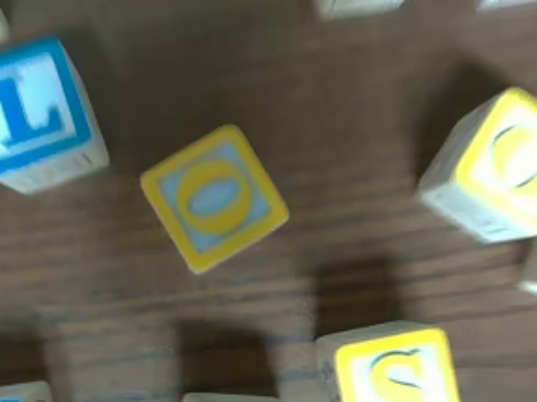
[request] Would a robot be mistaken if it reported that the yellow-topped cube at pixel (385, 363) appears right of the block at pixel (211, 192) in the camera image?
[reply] no
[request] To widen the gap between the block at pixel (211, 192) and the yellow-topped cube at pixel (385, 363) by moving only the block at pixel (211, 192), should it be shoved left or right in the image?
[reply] left
